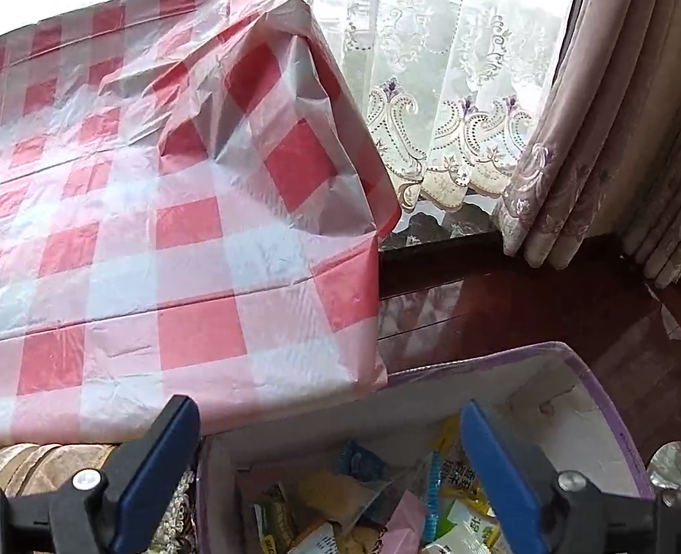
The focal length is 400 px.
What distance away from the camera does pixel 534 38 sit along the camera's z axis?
0.801 meters

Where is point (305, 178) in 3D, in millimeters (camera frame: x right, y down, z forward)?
(-27, -75, 295)

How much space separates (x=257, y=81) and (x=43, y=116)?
34.9 centimetres

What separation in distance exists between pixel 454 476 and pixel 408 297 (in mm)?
825

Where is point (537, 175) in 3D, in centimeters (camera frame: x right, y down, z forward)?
(51.7, -27.1, 92.4)

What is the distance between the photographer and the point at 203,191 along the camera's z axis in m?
0.338

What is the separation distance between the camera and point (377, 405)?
291mm

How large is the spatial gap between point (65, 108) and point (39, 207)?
20.1cm

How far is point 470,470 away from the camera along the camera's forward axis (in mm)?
313

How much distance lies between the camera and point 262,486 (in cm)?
28.9

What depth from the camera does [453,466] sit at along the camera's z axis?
320 millimetres

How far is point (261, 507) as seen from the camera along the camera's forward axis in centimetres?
25.7

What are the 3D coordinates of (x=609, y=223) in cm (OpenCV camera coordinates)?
(102.3, -21.5, 124.4)

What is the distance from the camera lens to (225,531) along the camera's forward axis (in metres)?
0.219

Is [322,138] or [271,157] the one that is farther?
[271,157]

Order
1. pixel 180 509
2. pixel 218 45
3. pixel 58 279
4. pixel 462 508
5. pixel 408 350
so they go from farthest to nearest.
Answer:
pixel 408 350
pixel 218 45
pixel 462 508
pixel 58 279
pixel 180 509

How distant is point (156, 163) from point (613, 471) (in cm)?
52.2

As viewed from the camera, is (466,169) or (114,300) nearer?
(114,300)

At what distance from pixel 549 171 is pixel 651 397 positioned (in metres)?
0.863

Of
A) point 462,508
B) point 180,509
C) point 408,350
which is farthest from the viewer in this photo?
point 408,350

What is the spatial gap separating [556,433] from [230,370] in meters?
0.299

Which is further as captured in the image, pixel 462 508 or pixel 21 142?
pixel 21 142

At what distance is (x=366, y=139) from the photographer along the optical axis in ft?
1.307
